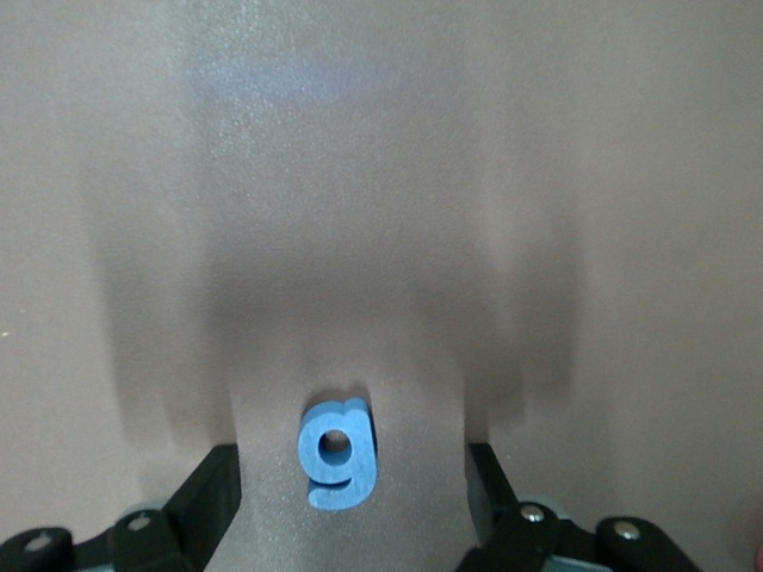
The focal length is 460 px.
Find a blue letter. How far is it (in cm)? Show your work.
Pixel: (342, 476)
Opposite edges: (329, 401), (344, 507)
Apparent span = √((344 - 329)² + (507 - 401)²) = 107 px
Real span ≈ 3.4 cm
Distance from the camera = focal length · real span / apparent span = 460 · 3.4 / 107 = 14.6 cm
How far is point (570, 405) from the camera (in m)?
0.156
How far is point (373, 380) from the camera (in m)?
0.149
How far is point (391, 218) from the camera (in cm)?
14.2
